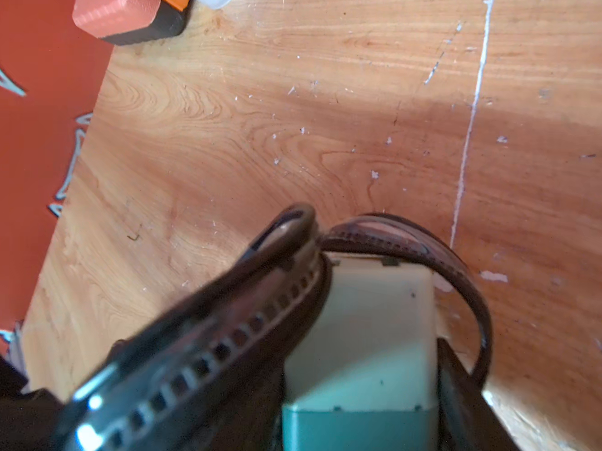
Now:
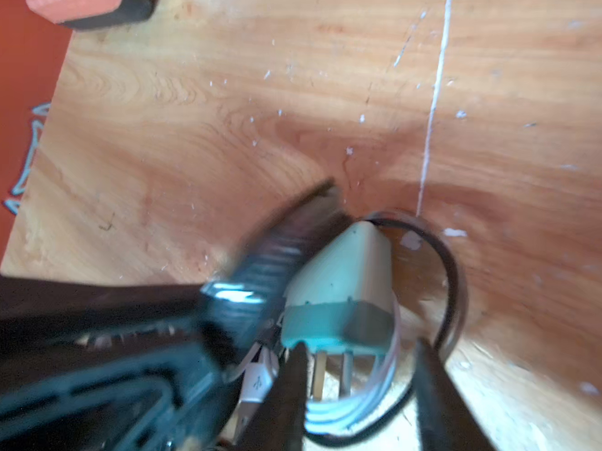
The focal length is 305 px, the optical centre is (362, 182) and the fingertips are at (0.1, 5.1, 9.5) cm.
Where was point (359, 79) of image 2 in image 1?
[387, 97]
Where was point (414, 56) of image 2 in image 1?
[448, 73]
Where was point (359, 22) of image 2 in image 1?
[388, 35]
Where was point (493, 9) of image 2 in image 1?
[541, 21]
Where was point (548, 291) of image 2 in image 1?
out of view
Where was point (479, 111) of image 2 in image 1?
[524, 137]
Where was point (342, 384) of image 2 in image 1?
out of view
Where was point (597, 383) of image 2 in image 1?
out of view
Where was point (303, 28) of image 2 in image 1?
[328, 43]
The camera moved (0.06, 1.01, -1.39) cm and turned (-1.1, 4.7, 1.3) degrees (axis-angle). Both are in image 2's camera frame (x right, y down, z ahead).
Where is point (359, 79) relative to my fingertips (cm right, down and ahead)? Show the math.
In image 1: (387, 97)
Lens distortion: small, but non-square pixels can throw off triangulation
Depth ≈ 18.2 cm
Right of the camera ≈ -0.2 cm
Down from the camera ≈ -5.8 cm
From the fingertips = (right, down, depth) - fingertips = (-0.2, -5.8, 18.2) - (0.1, 5.1, 9.5) = (-0.3, -10.9, 8.7) cm
Between the fingers? no
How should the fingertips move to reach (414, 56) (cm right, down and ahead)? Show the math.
In image 1: (448, 73)
Lens distortion: small, but non-square pixels can throw off triangulation
Depth ≈ 16.6 cm
Right of the camera ≈ 2.8 cm
Down from the camera ≈ -6.4 cm
From the fingertips = (right, down, depth) - fingertips = (2.8, -6.4, 16.6) - (0.1, 5.1, 9.5) = (2.7, -11.5, 7.1) cm
Between the fingers? no
